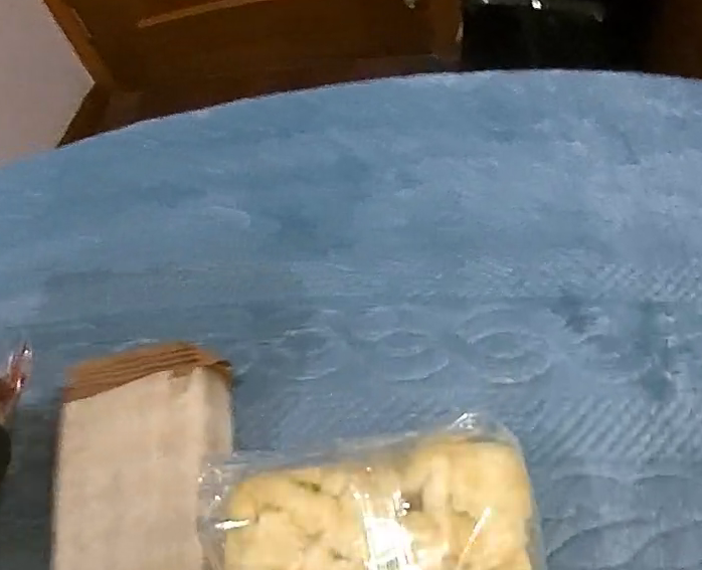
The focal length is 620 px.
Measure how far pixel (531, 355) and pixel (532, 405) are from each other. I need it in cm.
About 1.6 cm.

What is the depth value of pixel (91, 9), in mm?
About 1299 mm.

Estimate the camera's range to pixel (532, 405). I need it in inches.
About 6.3 in.

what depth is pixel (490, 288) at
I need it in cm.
About 18.4 cm.

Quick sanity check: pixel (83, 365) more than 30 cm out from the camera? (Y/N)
N.

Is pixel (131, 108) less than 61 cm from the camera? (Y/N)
N.

